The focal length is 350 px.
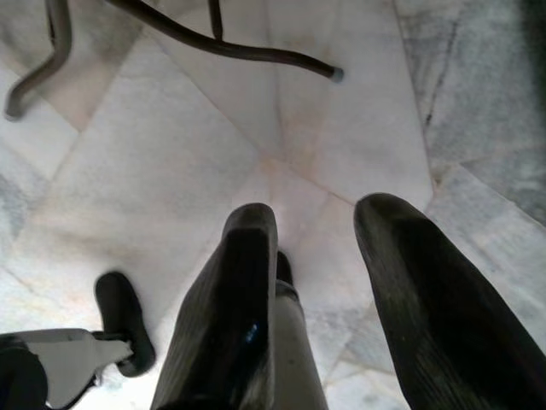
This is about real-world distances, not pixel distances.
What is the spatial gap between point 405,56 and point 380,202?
65.7 cm

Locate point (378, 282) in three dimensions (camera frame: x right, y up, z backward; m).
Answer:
(0.025, -0.020, -0.081)

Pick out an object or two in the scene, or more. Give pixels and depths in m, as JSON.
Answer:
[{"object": "pale tiled floor", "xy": [171, 154], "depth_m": 0.648}]

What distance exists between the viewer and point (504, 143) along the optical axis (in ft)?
2.10

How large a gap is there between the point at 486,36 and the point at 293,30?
365mm

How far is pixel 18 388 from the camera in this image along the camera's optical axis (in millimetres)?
317

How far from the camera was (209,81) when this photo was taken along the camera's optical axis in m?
0.65

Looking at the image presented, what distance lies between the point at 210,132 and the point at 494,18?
57.9cm

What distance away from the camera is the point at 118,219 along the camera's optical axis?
64.6 cm

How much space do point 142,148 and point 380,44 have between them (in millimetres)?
491

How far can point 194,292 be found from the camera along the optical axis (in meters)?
0.07

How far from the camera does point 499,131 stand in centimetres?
64.0

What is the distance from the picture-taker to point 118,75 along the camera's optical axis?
656 millimetres

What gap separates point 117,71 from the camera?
0.66 meters

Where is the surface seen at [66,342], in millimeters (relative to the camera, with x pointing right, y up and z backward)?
(-241, -165, -393)
